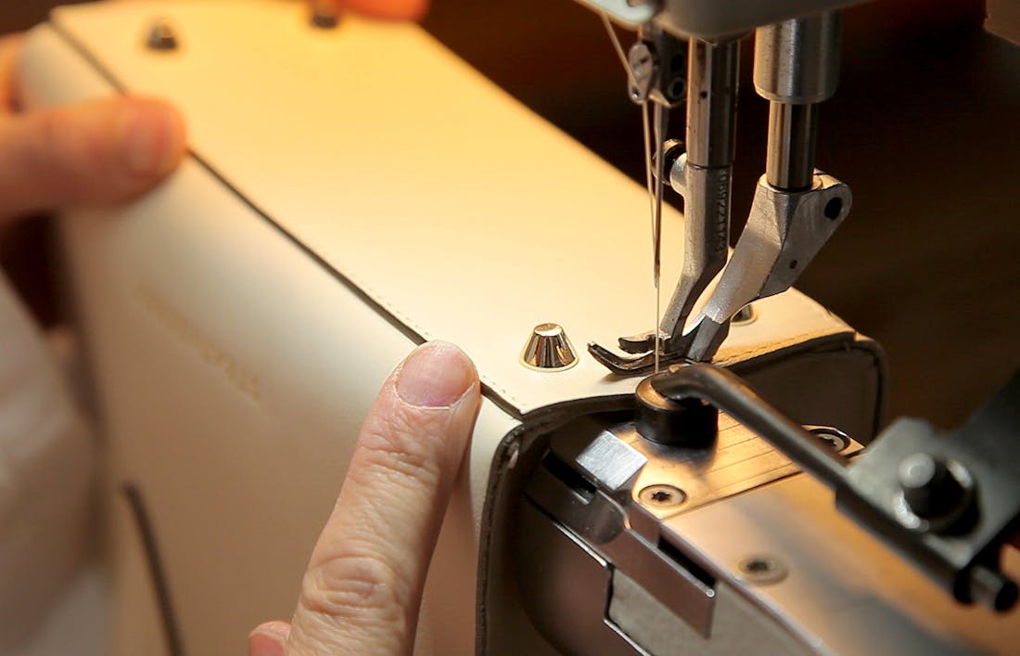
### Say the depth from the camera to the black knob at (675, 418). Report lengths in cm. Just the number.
30.1

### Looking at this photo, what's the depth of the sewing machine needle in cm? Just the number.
30.6

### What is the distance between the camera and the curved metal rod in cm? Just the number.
28.2

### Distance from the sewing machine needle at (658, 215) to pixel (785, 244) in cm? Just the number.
2.0

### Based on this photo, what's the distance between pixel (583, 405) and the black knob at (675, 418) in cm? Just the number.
1.5

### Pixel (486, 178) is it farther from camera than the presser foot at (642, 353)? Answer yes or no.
yes

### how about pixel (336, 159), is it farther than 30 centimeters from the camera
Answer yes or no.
yes

